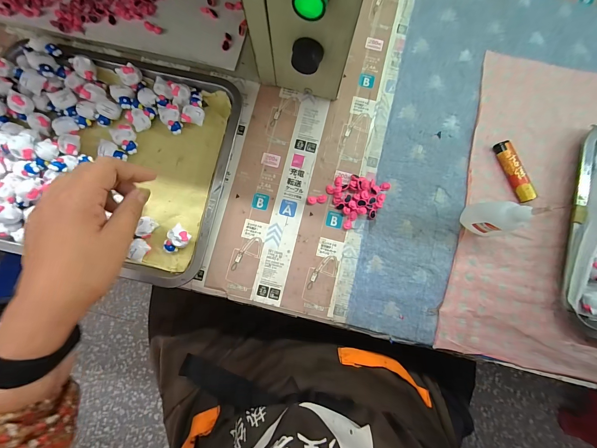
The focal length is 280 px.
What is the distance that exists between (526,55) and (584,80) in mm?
77

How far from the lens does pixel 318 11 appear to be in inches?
8.85

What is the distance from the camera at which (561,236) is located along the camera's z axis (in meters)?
0.333

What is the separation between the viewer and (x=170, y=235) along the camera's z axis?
32.4 cm

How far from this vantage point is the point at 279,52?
1.011ft

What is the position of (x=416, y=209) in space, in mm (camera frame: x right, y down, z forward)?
(149, -19, 351)

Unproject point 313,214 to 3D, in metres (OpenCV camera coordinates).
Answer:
(0.019, -0.012, 0.350)

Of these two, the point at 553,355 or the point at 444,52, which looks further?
the point at 444,52

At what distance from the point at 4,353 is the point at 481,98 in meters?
0.548

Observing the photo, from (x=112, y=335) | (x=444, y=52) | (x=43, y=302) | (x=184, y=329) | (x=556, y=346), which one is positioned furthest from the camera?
(x=112, y=335)

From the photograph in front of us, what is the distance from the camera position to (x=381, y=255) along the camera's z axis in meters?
0.344

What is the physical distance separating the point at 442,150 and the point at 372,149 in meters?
0.091

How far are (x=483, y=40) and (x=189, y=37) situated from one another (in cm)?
39.0

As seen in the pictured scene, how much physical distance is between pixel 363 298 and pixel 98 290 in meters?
0.270

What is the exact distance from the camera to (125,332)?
1.044m

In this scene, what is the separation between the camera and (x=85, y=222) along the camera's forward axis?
22.1cm

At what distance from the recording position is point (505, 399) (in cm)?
94.0

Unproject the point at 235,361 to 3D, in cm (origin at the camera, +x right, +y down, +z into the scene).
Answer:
(-8.7, 19.0, 38.6)

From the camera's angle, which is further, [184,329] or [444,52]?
[184,329]

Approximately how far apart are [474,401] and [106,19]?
1368 mm

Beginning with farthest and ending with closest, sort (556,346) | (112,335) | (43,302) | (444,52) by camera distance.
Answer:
(112,335), (444,52), (556,346), (43,302)

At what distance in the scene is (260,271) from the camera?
0.342 metres

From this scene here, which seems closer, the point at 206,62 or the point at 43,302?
the point at 43,302
